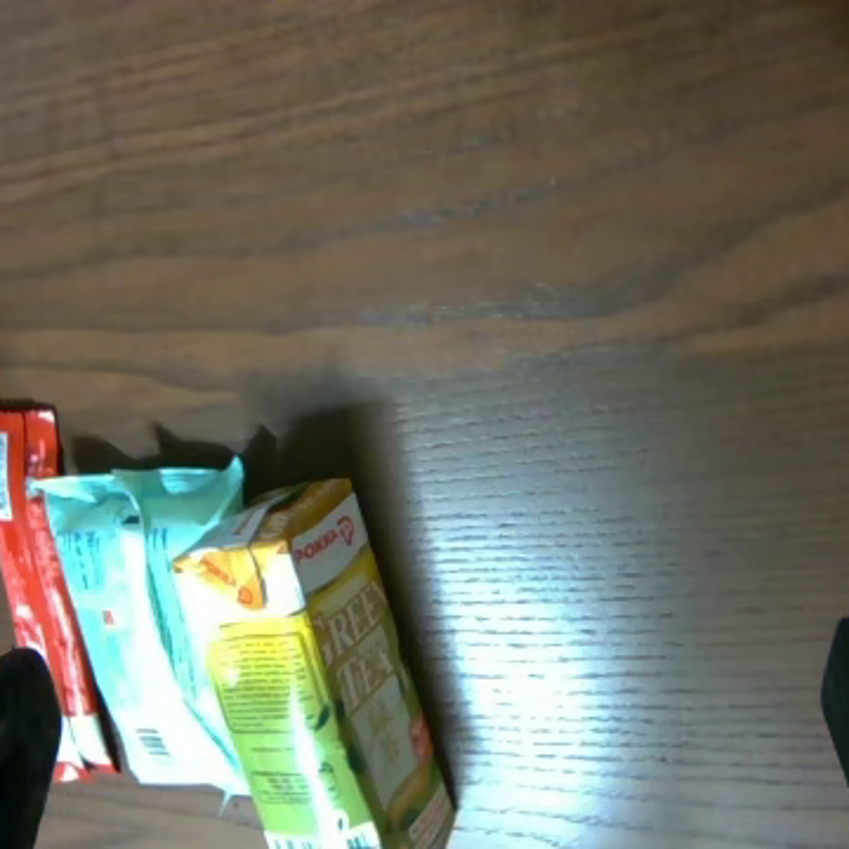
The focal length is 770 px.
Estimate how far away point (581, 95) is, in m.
0.210
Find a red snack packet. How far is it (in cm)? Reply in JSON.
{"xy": [15, 437], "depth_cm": 28.1}
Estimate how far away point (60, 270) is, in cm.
26.6
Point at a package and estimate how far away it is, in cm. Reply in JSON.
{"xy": [277, 576], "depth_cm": 20.8}
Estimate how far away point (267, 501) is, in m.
0.238
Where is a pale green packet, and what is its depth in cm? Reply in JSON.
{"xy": [130, 517], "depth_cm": 25.3}
